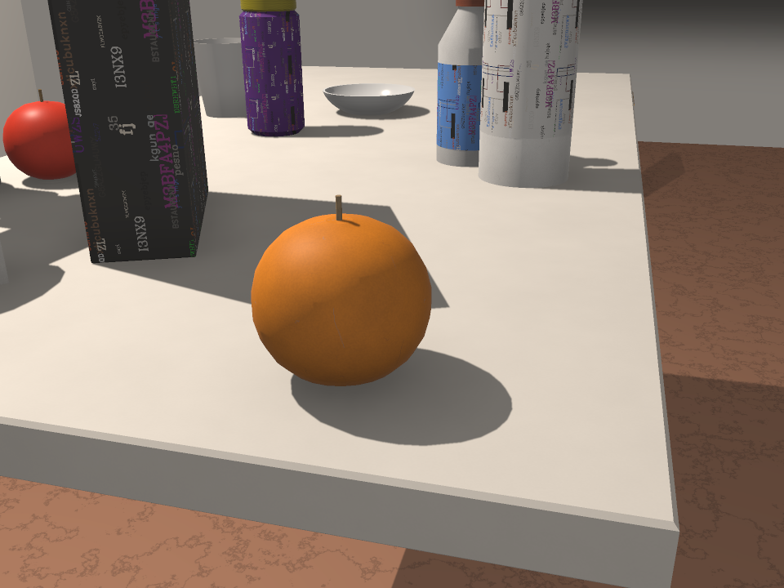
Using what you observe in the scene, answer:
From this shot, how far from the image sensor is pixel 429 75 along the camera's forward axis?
1.31m

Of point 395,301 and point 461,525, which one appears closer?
point 461,525

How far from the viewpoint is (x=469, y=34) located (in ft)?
2.17

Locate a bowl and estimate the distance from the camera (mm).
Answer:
(368, 103), 919 mm

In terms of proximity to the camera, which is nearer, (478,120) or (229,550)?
(478,120)

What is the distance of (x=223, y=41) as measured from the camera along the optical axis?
38.21 inches

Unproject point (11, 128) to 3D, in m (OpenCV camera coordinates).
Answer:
(-0.309, -0.134, 0.632)

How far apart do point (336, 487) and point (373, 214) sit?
0.32 metres

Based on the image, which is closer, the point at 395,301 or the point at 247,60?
the point at 395,301

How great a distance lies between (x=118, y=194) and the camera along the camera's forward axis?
1.516ft

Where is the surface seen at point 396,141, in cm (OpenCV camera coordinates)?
(0.5, -15.8, 80.6)

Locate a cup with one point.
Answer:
(220, 77)

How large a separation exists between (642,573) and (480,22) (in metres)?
0.52

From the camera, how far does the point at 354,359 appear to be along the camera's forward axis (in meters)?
0.30

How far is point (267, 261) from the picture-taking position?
1.021 ft

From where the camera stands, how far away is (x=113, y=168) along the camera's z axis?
45.6 centimetres

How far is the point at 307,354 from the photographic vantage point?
0.991 ft

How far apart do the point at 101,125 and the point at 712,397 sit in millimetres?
1823

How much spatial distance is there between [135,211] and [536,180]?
320 millimetres
